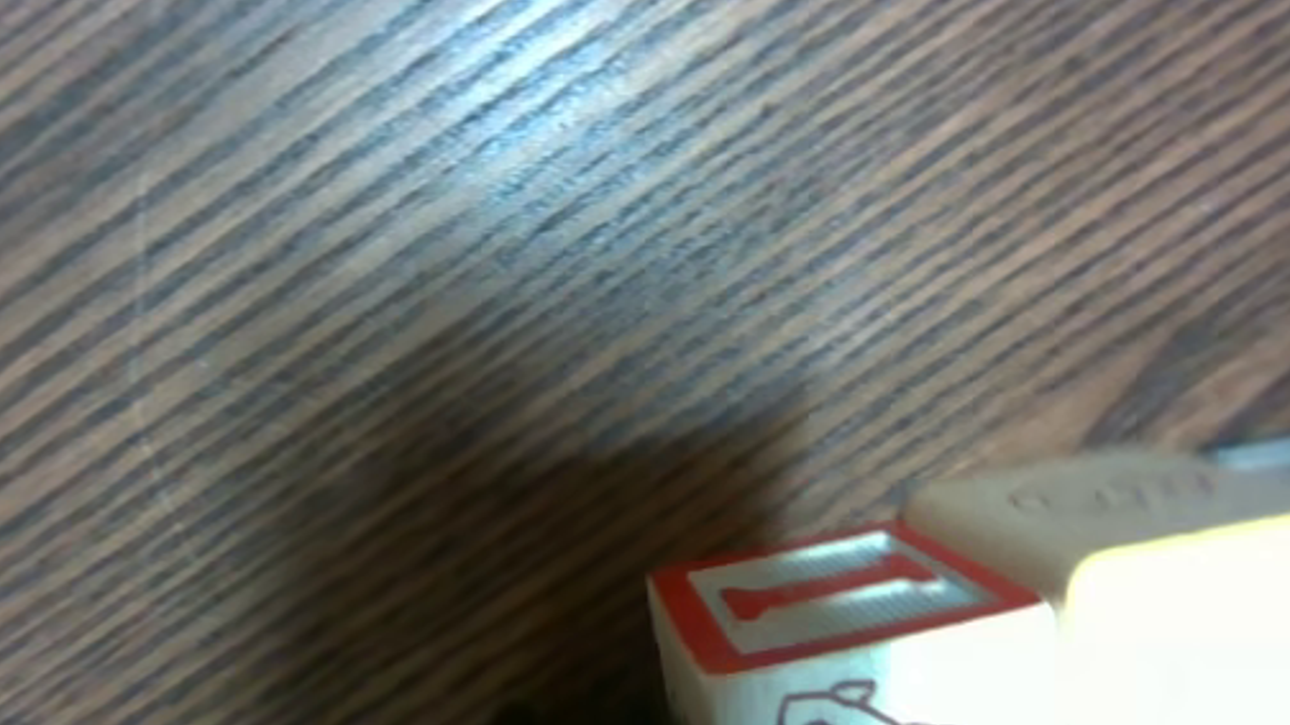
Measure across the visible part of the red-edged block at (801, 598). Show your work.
Real size ≈ 3.0 cm
Edges: (675, 625), (973, 563)
Size in the image = √((973 − 675)² + (625 − 563)²) = 304 px
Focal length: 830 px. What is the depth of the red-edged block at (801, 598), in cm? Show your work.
Depth = focal length × real size / size in the image = 830 × 3.0 / 304 = 8.2 cm
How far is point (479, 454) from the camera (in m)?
0.092
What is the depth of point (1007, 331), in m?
0.093
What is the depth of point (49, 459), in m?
0.090
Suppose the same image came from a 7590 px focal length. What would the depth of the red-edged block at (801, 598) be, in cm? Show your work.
Depth = focal length × real size / size in the image = 7590 × 3.0 / 304 = 74.9 cm
